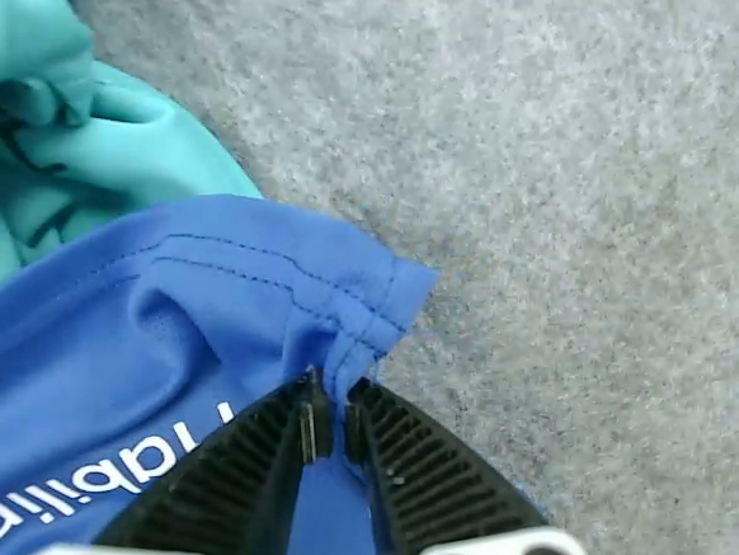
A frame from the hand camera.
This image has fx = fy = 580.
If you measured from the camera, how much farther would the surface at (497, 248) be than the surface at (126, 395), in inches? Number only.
1.0

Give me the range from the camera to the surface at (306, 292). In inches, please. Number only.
5.3

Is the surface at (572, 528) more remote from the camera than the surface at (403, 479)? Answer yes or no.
Yes.

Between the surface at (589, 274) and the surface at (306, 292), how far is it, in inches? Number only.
3.8

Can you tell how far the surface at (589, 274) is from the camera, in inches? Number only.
7.2

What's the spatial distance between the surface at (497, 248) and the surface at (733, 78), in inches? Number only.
3.4

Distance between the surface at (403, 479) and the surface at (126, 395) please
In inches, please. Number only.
3.6

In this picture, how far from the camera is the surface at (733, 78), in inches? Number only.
6.9

